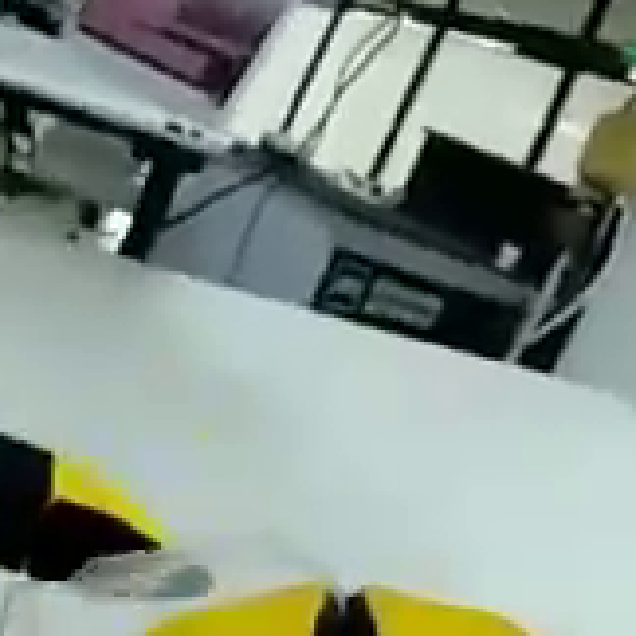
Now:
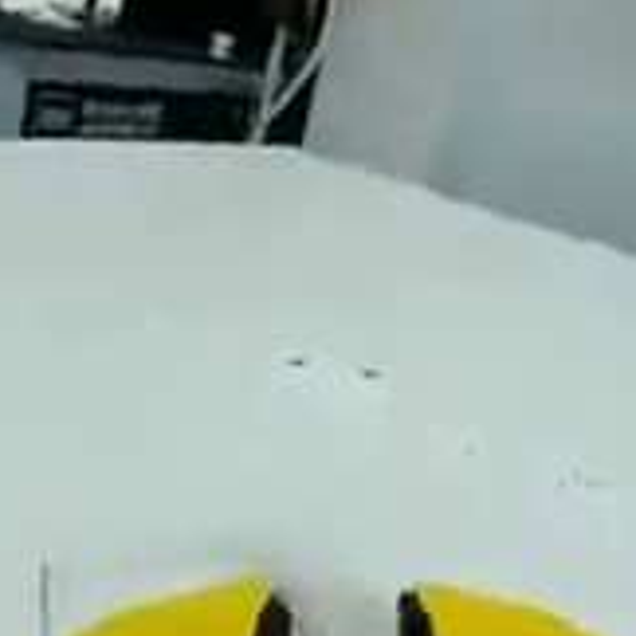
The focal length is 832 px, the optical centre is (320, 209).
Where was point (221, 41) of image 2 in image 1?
[509, 252]
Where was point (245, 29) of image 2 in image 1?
[532, 246]
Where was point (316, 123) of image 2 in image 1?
[574, 352]
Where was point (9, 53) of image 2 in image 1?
[322, 214]
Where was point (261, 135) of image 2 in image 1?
[520, 351]
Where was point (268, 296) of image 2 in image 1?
out of view
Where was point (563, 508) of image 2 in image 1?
out of view
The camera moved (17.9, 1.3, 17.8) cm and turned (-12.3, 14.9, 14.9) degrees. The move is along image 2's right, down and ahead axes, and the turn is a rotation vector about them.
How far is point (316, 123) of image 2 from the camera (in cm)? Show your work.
Match in image 1: (574, 352)
Lens distortion: too large to triangulate
Estimated depth ≈ 290.4 cm
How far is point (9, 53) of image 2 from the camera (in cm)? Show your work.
Match in image 1: (322, 214)
Lens distortion: too large to triangulate
Estimated depth ≈ 212.7 cm
